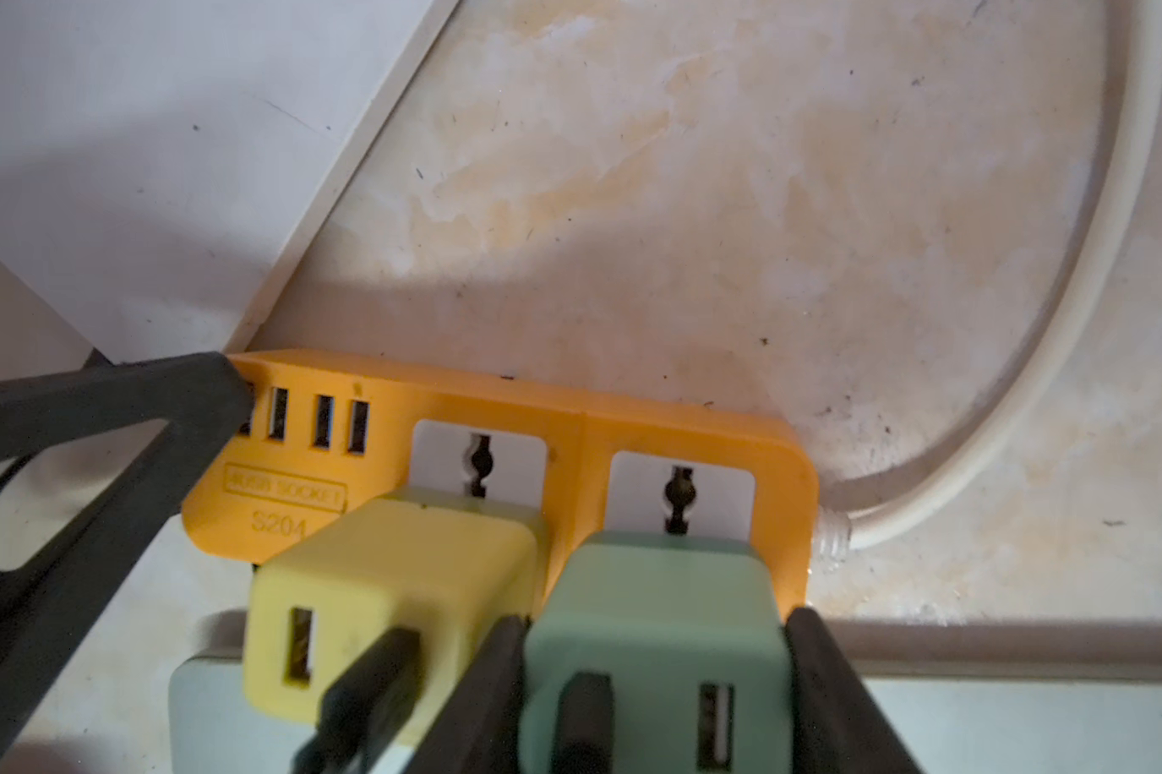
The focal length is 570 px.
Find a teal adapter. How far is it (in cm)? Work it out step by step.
Pixel: (657, 610)
Edge pixels: (526, 666), (791, 683)
Size in pixels = √((791 − 526)² + (683 − 666)²) = 266 px
Actual size ≈ 4.0 cm
Depth = focal length × actual size / size in pixels = 570 × 4.0 / 266 = 8.6 cm
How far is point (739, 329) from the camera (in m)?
0.16
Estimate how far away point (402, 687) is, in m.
0.09
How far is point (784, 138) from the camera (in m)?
0.16
